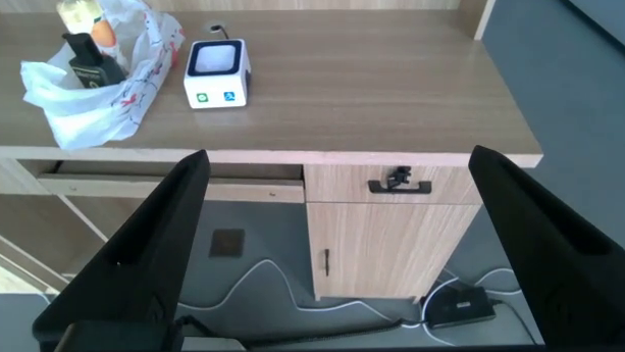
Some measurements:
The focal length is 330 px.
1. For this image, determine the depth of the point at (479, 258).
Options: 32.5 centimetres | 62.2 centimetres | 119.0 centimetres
119.0 centimetres
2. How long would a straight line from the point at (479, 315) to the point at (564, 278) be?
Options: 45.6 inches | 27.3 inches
45.6 inches
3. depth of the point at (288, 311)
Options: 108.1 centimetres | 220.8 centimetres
108.1 centimetres
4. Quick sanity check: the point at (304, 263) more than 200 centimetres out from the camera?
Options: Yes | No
No
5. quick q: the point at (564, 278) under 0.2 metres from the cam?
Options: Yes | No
Yes
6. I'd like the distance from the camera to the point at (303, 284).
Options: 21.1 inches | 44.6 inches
44.6 inches
